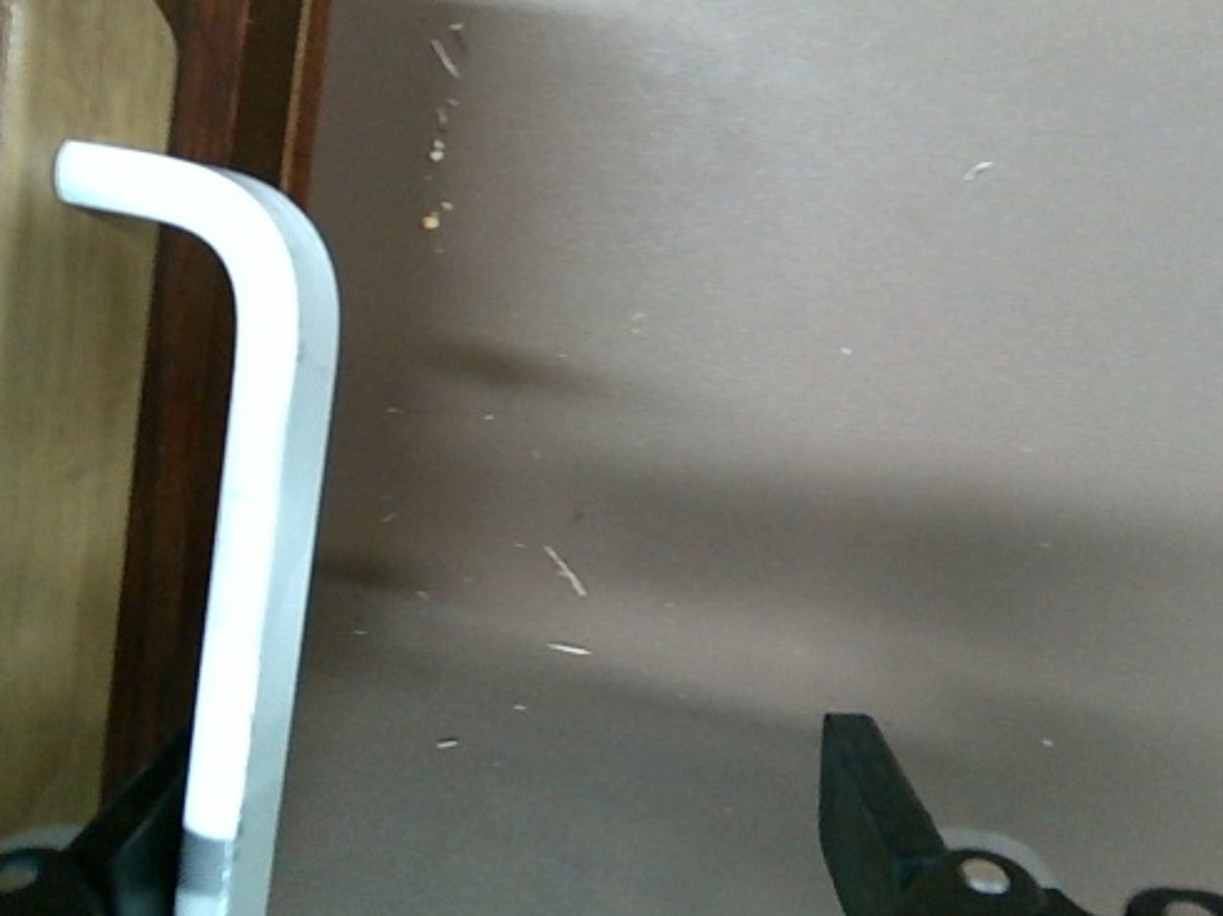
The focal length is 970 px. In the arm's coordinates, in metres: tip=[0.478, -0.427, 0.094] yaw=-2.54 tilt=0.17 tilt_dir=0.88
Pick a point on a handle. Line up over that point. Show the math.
Handle: at (258, 515)
Where the gripper would land: (625, 549)
Error right in the image ~ -0.021 m
Error up in the image ~ 0.053 m
Image right, in the arm's axes = (cos(yaw), sin(yaw)) = (cos(-2.54), sin(-2.54)) = (-0.824, -0.566)
Image up, in the arm's axes = (-sin(yaw), cos(yaw)) = (0.566, -0.824)
Move = error right * image right + error up * image up = -0.021 * (-0.824, -0.566) + 0.053 * (0.566, -0.824) = (0.047, -0.032) m
Goal = tip + move = (0.478, -0.427) + (0.047, -0.032) = (0.525, -0.459) m
Length of the move = sqrt(0.047**2 + (-0.032)**2) = 0.057 m
Lined up already (within 0.02 m)? 0.057 >= 0.02, so no
